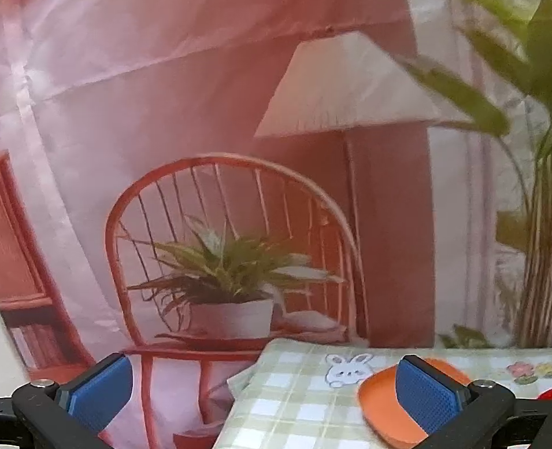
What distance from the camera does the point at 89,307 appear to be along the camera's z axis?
740 millimetres

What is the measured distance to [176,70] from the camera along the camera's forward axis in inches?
21.66

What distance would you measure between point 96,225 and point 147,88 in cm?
24.4

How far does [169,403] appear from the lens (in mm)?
778

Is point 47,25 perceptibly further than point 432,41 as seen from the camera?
Yes

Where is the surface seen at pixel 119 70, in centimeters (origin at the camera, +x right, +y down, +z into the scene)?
(-21.9, -22.2, 56.2)

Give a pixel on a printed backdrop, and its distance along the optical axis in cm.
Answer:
(212, 97), 55.6 cm

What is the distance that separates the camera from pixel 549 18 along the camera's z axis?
0.427 m

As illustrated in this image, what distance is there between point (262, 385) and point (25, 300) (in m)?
0.510

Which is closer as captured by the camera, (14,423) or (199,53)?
(14,423)

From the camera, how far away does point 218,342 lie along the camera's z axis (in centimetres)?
75.6

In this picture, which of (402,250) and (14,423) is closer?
(14,423)

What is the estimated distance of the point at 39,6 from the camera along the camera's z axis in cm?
54.1

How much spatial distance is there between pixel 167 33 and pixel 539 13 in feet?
1.605

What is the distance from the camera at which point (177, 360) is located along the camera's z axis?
31.18 inches

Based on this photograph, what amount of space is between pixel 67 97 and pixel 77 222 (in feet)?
0.684

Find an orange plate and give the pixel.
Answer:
[386, 404]

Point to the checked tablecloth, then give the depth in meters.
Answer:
(305, 421), 0.521 meters

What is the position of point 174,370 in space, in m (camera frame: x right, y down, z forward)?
(-0.196, 0.279, 0.789)

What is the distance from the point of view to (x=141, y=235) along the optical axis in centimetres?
66.6
